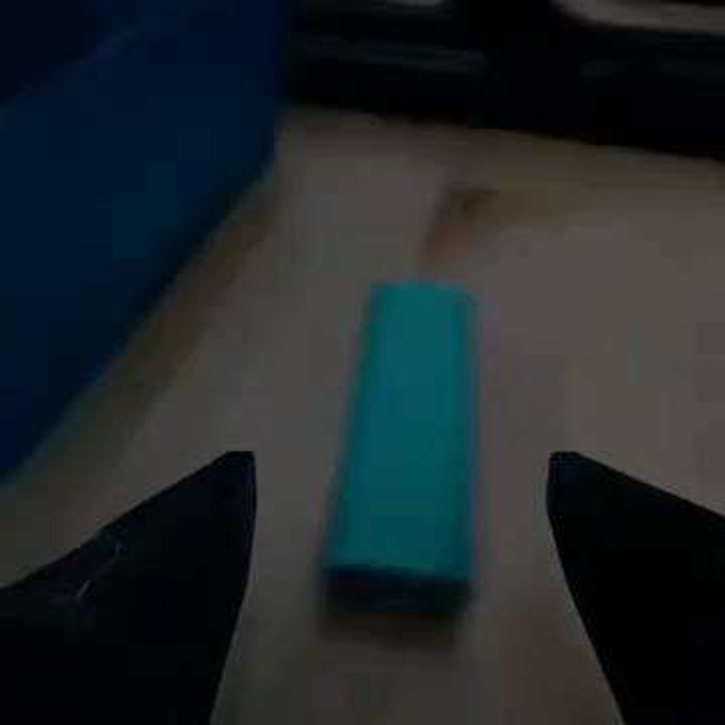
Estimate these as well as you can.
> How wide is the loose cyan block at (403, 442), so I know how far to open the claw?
2.5 centimetres
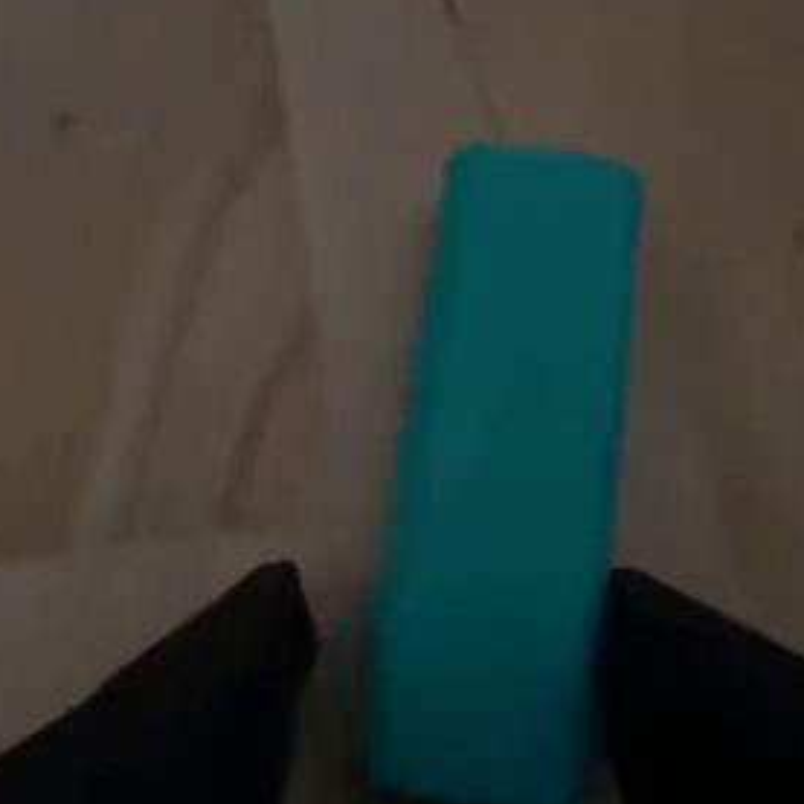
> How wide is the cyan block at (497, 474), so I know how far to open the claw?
2.0 centimetres
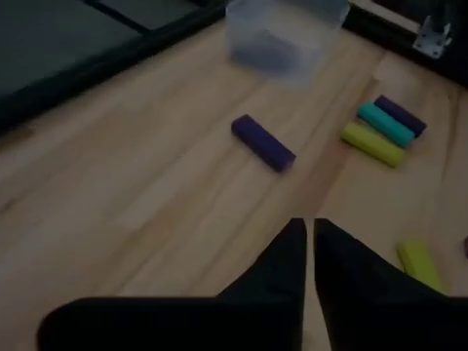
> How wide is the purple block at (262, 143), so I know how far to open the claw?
2.6 centimetres
